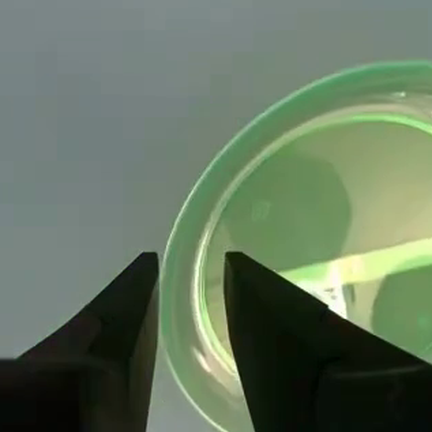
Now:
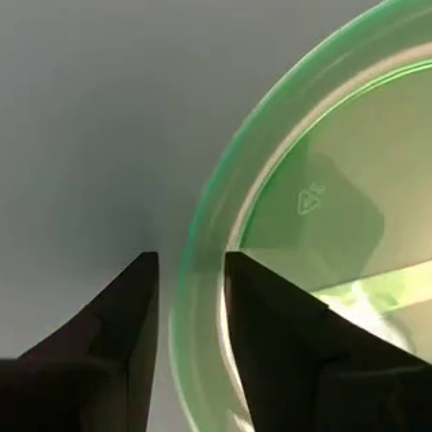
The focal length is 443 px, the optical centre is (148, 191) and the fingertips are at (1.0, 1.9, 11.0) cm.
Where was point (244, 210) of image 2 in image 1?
[212, 220]
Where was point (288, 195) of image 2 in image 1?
[243, 210]
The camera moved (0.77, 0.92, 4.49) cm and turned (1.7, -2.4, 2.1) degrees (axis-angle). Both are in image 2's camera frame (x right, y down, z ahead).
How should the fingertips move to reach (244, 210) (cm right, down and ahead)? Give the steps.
In image 1: (212, 220)
Lens distortion: small
Without the rotation = (212, 220) rotated by (-1.7, 2.4, -2.1) degrees = (233, 231)
Disparity in y = 231 − 210 = 21 px
Pixels from centre = 231 − 191 = 40 px
Depth = (focal length × move down − pixels from centre × move ahead) ÷ disparity = (443 × 0.92 − 40 × 4.49) ÷ 21 = (407.56 − 179.6) ÷ 21 = 227.96 ÷ 21 = 10.9 cm
Right of the camera = (x − centre x) × depth ÷ focal length = (244 − 148) × 10.9 ÷ 443 = 2.4 cm
Down from the camera = (y − centre y) × depth ÷ focal length = (210 − 191) × 10.9 ÷ 443 = 0.5 cm
Offset = (right, down, depth) − fingertips = (2.4, 0.5, 10.9) − (1.0, 1.9, 11.0) = (1.4, -1.4, -0.1) cm
Is that point where the fingertips would close? maybe
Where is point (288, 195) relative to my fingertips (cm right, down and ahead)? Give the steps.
In image 1: (243, 210)
Lens distortion: small
Without the rotation = (243, 210) rotated by (-1.7, 2.4, -2.1) degrees = (264, 220)
Disparity in y = 220 − 195 = 25 px
Pixels from centre = 220 − 191 = 29 px
Depth = (focal length × move down − pixels from centre × move ahead) ÷ disparity = (443 × 0.92 − 29 × 4.49) ÷ 25 = (407.56 − 130.21) ÷ 25 = 277.35 ÷ 25 = 11.1 cm
Right of the camera = (x − centre x) × depth ÷ focal length = (288 − 148) × 11.1 ÷ 443 = 3.5 cm
Down from the camera = (y − centre y) × depth ÷ focal length = (195 − 191) × 11.1 ÷ 443 = 0.1 cm
Offset = (right, down, depth) − fingertips = (3.5, 0.1, 11.1) − (1.0, 1.9, 11.0) = (2.5, -1.8, 0.1) cm
Is that point where the fingertips would close? maybe
